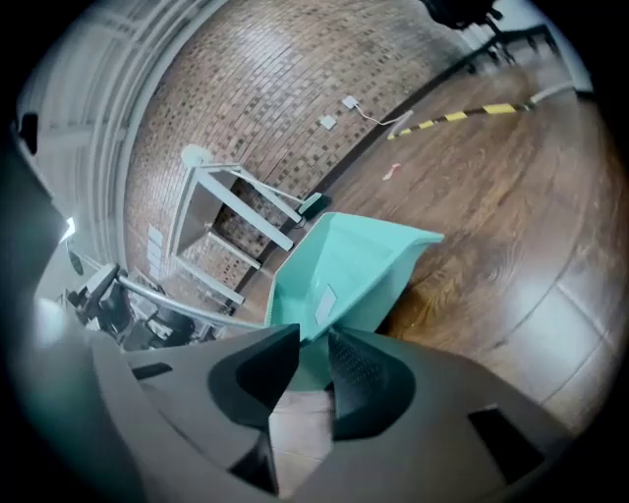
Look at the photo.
<question>closest to cam between point (224,229) and point (260,301)?
(1) point (224,229) (2) point (260,301)</question>
<answer>(2) point (260,301)</answer>
<question>closest to cam between point (248,137) and point (395,326)?
(1) point (248,137) (2) point (395,326)</question>
<answer>(2) point (395,326)</answer>
<question>closest to cam between point (279,247) and point (435,194)?
(1) point (435,194) (2) point (279,247)</question>
<answer>(1) point (435,194)</answer>
